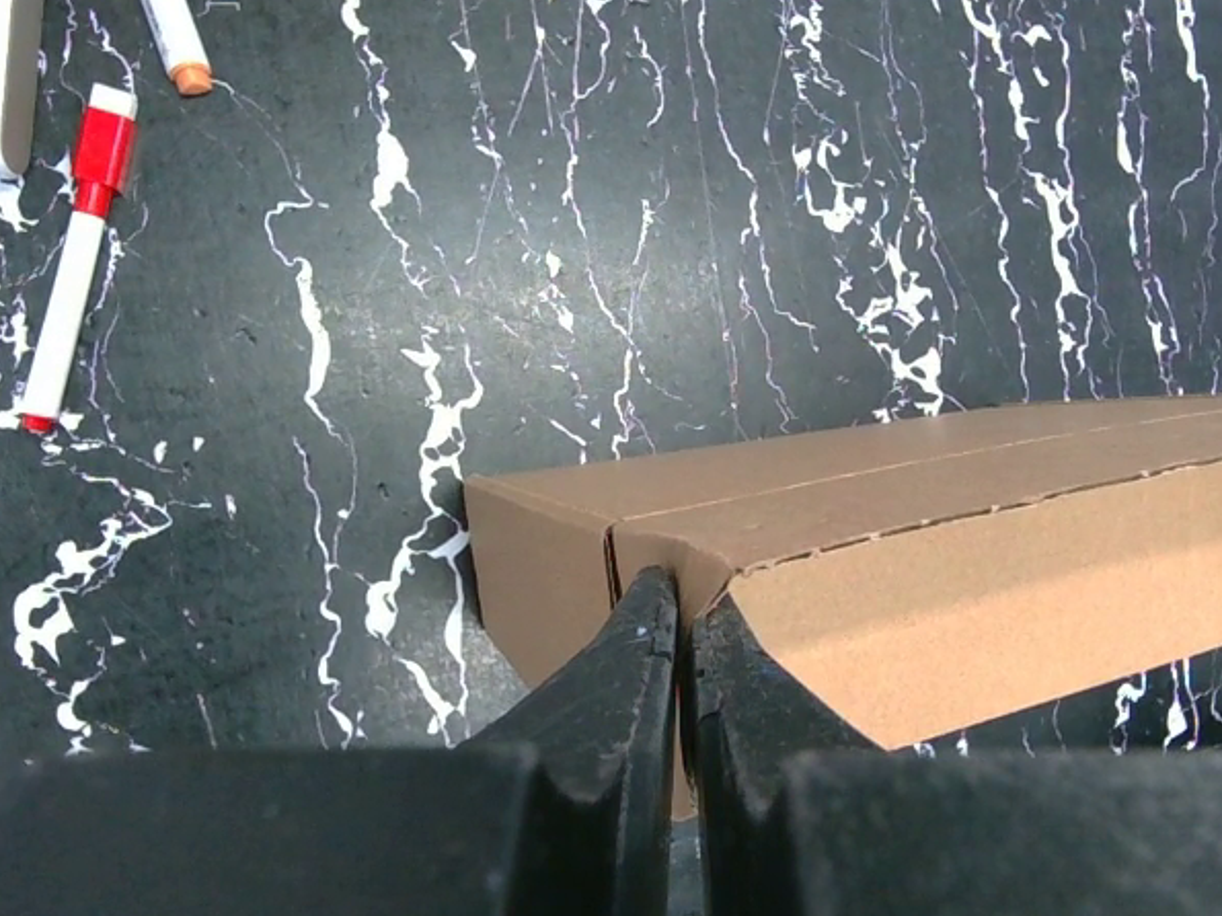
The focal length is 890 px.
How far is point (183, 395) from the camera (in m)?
0.302
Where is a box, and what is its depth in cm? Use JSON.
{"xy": [982, 559], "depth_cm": 19.5}
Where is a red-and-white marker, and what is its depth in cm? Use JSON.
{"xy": [105, 134], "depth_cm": 28.0}
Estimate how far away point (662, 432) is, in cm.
37.0
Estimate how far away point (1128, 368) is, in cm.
47.0
